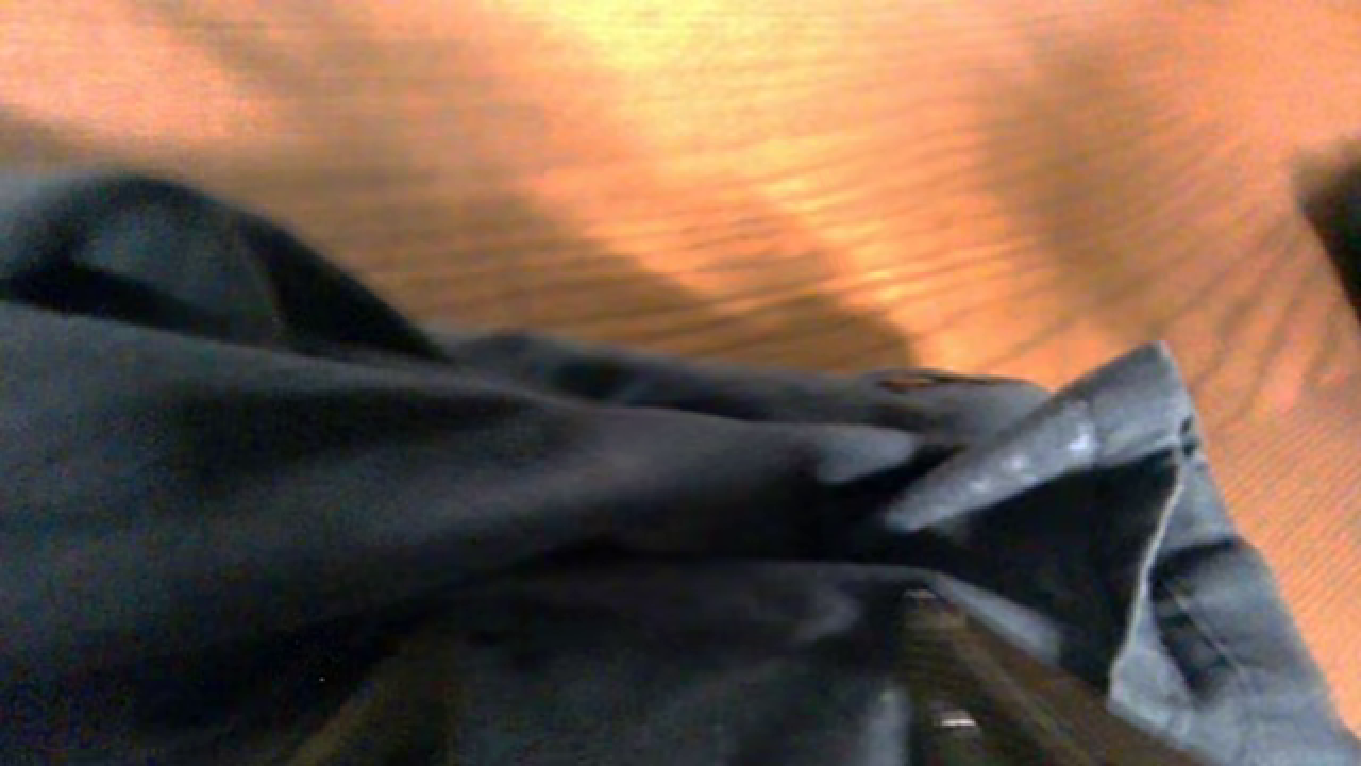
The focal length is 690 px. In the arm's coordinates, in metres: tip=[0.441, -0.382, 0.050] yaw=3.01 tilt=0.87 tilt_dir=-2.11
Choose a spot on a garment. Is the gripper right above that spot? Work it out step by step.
Garment: at (549, 550)
Going straight down, the gripper lands at: (605, 623)
Offset right in the picture ≈ -0.011 m
Offset up in the picture ≈ 0.013 m
Picture right, in the arm's axes = (cos(yaw), sin(yaw)) = (cos(3.01), sin(3.01)) = (-0.991, 0.131)
Picture up, in the arm's axes = (-sin(yaw), cos(yaw)) = (-0.131, -0.991)
Move = offset right * picture right + offset up * picture up = -0.011 * (-0.991, 0.131) + 0.013 * (-0.131, -0.991) = (0.009, -0.014) m
New position = tip + move = (0.441, -0.382) + (0.009, -0.014) = (0.450, -0.396) m
Distance to move = sqrt(0.009^2 + (-0.014)^2) = 0.017 m
Lined up (within 0.02 m)? 0.017 < 0.02, so yes
